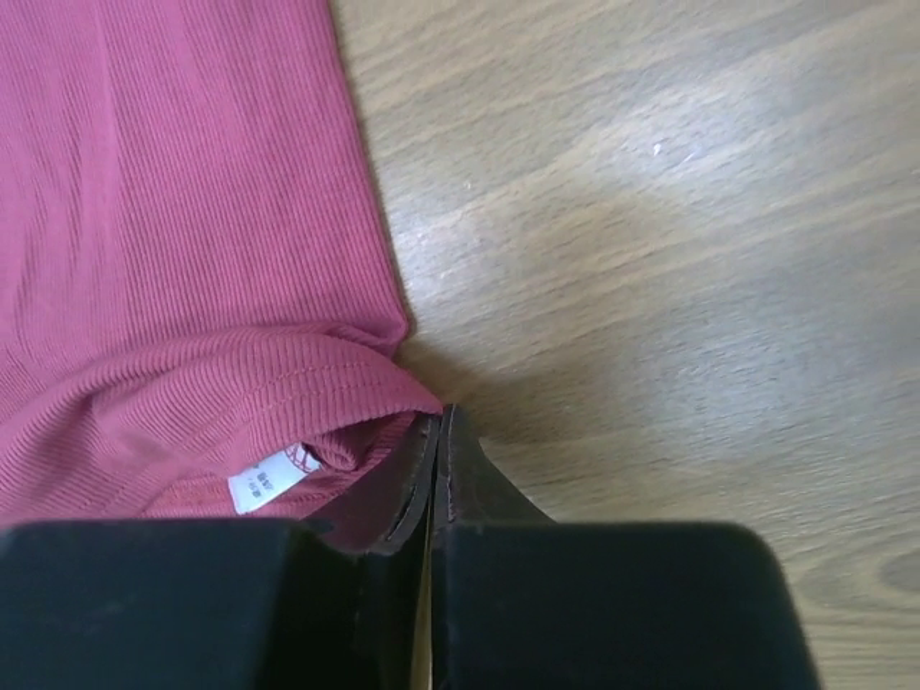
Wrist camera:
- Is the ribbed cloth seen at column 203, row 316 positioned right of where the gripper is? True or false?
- False
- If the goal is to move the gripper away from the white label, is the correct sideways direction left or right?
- Right
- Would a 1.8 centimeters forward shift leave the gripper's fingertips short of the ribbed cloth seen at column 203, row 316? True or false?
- True
